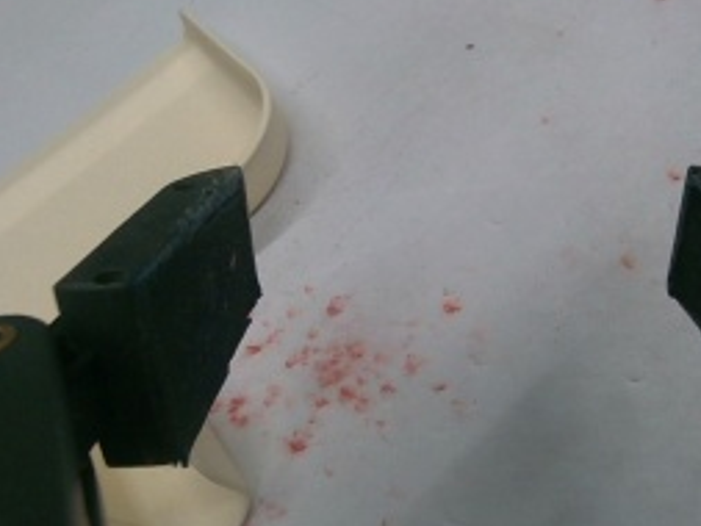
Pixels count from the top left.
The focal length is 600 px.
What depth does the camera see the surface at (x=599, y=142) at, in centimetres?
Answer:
16.2 centimetres
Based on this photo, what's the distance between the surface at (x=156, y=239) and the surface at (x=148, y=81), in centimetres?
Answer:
17.9 centimetres
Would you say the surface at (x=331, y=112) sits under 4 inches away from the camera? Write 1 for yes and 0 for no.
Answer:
0
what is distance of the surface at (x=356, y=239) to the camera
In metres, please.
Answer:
0.175 metres
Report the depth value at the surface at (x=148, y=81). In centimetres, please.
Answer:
24.4 centimetres
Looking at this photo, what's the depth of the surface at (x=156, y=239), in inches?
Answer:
3.4 inches
